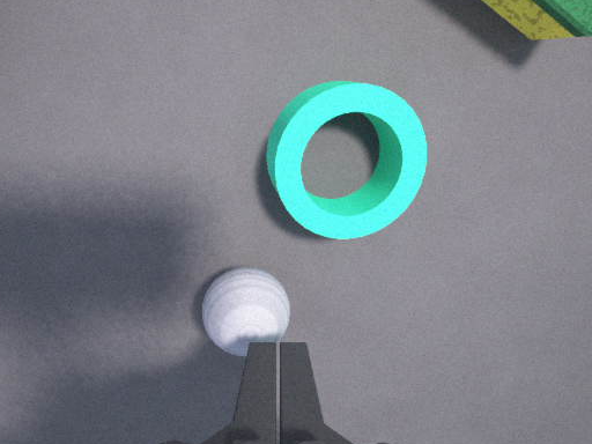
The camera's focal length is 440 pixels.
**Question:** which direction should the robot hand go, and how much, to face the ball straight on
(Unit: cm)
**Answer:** left 1.0 cm; up 1.1 cm

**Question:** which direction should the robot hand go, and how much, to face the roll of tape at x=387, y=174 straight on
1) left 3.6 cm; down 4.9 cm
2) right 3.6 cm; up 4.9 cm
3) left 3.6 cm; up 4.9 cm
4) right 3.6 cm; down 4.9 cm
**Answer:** 2

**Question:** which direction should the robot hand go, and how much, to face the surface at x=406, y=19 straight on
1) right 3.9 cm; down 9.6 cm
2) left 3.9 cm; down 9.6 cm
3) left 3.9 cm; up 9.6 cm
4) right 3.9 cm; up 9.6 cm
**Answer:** 4

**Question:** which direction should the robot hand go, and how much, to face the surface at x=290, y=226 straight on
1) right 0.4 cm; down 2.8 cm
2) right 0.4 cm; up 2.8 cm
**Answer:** 2

